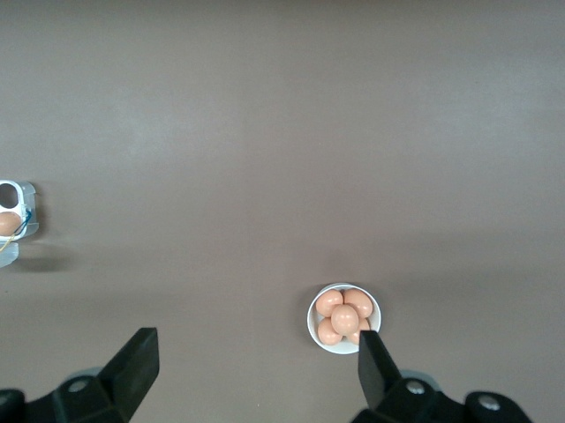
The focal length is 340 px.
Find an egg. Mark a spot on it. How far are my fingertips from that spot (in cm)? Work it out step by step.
Where the fingertips would meet: at (262, 337), depth ≈ 16.4 cm
Egg: at (344, 318), depth ≈ 51.5 cm
Ahead = object depth − fingertip depth = 51.5 − 16.4 = 35.1 cm
Right of the fingertips ≈ 10.2 cm
Down from the fingertips ≈ 10.0 cm
Straight-line distance = √(ahead² + right² + down²) = √(35.1² + 10.2² + 10.0²) = 37.9 cm
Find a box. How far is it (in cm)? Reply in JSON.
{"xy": [10, 219], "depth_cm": 54.4}
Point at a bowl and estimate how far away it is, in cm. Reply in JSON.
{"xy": [311, 322], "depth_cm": 56.0}
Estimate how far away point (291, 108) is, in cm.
54.8
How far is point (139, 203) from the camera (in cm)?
57.7
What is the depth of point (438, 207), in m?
0.562
